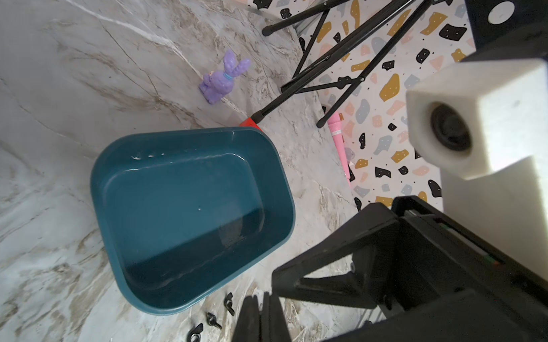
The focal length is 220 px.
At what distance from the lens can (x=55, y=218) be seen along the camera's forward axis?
198mm

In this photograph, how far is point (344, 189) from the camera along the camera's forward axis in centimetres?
60.8

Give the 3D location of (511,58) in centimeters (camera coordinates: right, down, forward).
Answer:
(6.5, -2.9, 6.7)

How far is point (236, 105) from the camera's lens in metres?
0.405

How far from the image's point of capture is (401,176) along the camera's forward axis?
24.13 inches

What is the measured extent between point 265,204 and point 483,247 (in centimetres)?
28.6

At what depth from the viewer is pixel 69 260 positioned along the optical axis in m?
0.197

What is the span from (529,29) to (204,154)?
30.5 centimetres

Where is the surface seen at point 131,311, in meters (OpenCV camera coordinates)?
(-0.147, 0.136, 0.219)

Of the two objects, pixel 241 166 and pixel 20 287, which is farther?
pixel 241 166

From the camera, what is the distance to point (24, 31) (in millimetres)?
220

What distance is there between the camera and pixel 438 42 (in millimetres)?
530

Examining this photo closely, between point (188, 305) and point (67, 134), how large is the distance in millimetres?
204

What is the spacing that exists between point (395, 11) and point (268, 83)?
0.792 ft

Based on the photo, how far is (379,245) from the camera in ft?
0.402

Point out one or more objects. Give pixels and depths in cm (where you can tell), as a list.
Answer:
- purple rabbit toy (223, 78): 32.6 cm
- red block (251, 122)

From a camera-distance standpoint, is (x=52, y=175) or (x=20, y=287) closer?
(x=20, y=287)

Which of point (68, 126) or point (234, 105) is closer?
point (68, 126)
